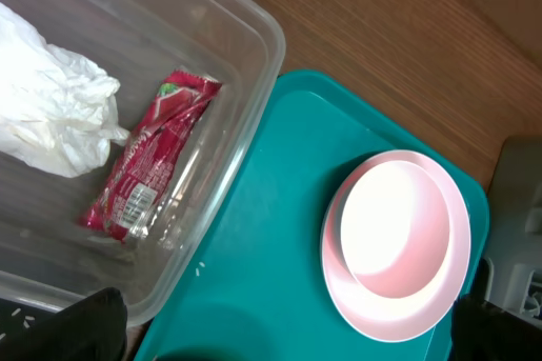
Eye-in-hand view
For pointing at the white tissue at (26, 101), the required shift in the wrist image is up.
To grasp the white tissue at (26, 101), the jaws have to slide left.
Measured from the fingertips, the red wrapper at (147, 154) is 7.4 inches away.
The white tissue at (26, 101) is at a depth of 8.0 inches.
